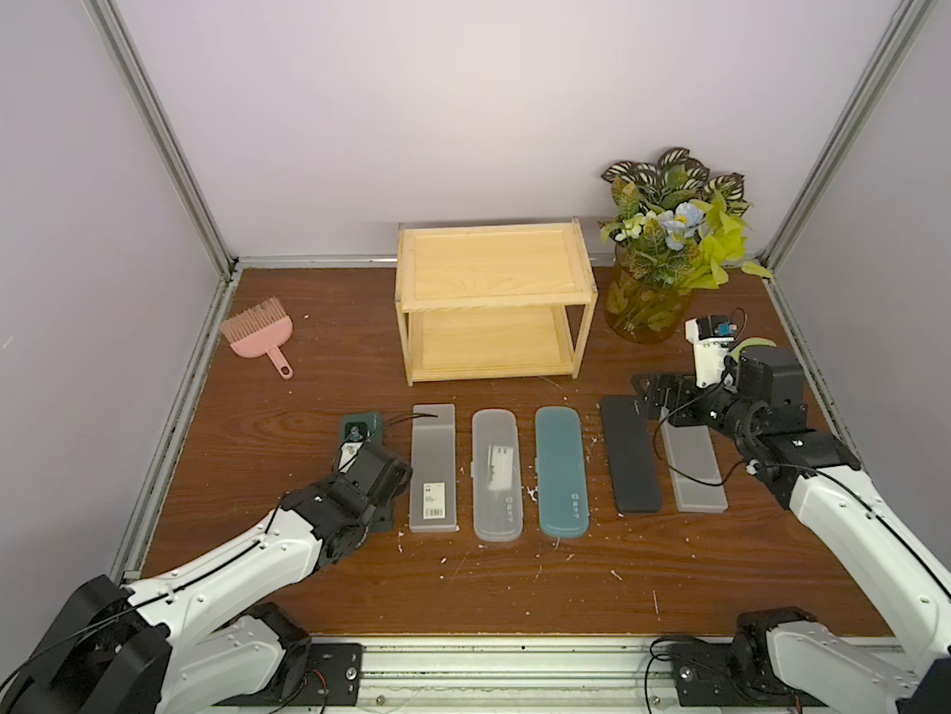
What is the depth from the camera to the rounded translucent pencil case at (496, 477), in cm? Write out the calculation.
True size ≈ 21.8 cm
Edges: (496, 410), (496, 544)
Size in the image = 544 − 410 = 134 px
Focal length ≈ 570 px
Distance = focal length × true size ÷ size in the image = 570 × 21.8 ÷ 134 = 92.7 cm
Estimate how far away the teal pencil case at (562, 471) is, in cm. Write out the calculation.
True size ≈ 21.4 cm
Edges: (558, 406), (565, 536)
Size in the image = √((565 − 558)² + (536 − 406)²) = 130 px
Distance = focal length × true size ÷ size in the image = 570 × 21.4 ÷ 130 = 93.8 cm
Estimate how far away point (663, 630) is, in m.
0.79
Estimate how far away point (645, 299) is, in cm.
108.5
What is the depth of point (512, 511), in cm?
87.3
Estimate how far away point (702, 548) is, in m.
0.86
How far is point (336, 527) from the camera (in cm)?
60.7
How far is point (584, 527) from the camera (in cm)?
86.6
